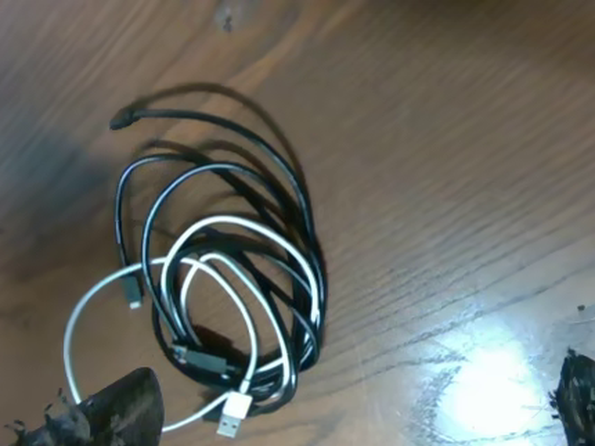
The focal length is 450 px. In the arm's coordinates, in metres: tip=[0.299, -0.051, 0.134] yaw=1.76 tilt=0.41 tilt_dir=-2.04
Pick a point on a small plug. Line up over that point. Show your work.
Small plug: at (235, 407)
Going straight down, the gripper lands at: (442, 268)
Error right in the image ≈ -0.128 m
Error up in the image ≈ -0.104 m
Image right, in the arm's axes = (cos(yaw), sin(yaw)) = (cos(1.76), sin(1.76)) = (-0.188, 0.982)
Image up, in the arm's axes = (-sin(yaw), cos(yaw)) = (-0.982, -0.188)
Move = error right × image right + error up × image up = -0.128 × (-0.188, 0.982) + (-0.104) × (-0.982, -0.188) = (0.126, -0.106) m
Target = tip + move = (0.299, -0.051) + (0.126, -0.106) = (0.425, -0.157) m
Distance to move = √(0.126² + (-0.106)²) = 0.165 m
Lined up to begin with (within 0.02 m)? 0.165 ≥ 0.02, so no
